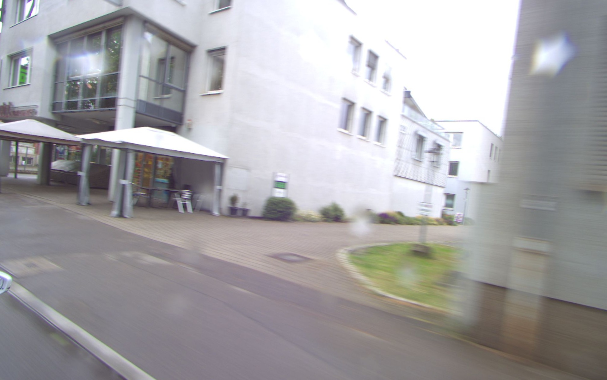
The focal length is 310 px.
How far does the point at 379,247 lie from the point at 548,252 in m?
6.69

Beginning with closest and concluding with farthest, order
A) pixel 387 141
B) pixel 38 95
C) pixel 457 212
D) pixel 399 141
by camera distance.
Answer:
pixel 38 95, pixel 387 141, pixel 399 141, pixel 457 212

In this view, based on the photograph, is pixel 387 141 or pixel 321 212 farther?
pixel 387 141

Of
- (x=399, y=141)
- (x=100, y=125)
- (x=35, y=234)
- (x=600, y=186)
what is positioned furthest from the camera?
(x=399, y=141)

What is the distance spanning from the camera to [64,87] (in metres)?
14.3

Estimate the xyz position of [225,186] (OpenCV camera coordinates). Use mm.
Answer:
(-3075, -439, 12086)

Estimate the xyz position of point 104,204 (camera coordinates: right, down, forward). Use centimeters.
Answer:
(-698, 19, 1084)

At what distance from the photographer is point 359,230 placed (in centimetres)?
1398

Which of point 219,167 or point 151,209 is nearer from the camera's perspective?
point 151,209

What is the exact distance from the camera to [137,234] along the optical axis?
7.28 meters

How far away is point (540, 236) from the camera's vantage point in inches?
119

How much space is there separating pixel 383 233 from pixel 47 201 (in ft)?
41.8

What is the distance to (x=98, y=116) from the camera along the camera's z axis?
13.7 meters

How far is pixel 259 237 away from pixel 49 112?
1302 cm

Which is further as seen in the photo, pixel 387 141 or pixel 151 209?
pixel 387 141

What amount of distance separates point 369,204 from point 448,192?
1999cm

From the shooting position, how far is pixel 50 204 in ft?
31.1

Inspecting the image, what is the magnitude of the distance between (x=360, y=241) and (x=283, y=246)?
11.7ft

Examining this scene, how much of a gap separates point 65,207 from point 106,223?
2468 mm

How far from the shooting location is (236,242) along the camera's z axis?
7596 mm

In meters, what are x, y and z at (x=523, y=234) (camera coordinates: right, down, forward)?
(2.24, 0.36, 3.20)

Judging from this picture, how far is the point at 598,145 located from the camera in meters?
2.93

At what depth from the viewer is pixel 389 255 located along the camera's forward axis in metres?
8.41
